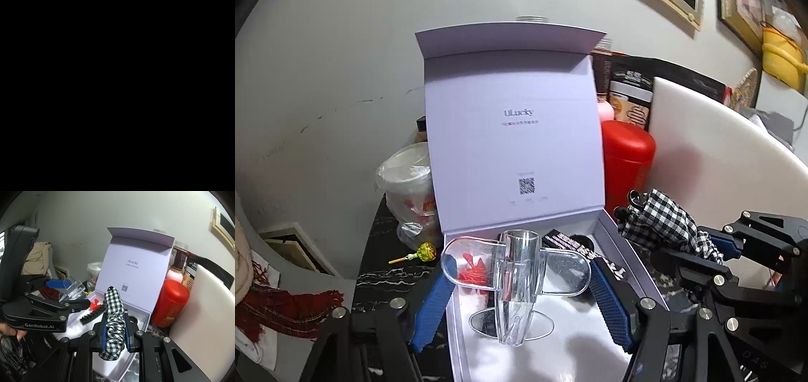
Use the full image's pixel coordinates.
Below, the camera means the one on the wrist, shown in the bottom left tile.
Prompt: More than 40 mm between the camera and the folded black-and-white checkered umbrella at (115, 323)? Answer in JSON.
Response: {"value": true}

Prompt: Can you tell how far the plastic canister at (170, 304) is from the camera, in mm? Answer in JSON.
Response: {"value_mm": 222}

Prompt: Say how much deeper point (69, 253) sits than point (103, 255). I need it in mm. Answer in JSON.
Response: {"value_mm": 173}

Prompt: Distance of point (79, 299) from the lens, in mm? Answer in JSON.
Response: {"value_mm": 152}

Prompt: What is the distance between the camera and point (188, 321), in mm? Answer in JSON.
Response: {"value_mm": 165}

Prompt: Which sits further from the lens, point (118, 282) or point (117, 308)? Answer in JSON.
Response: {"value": "point (118, 282)"}

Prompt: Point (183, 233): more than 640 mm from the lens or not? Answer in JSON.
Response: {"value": false}

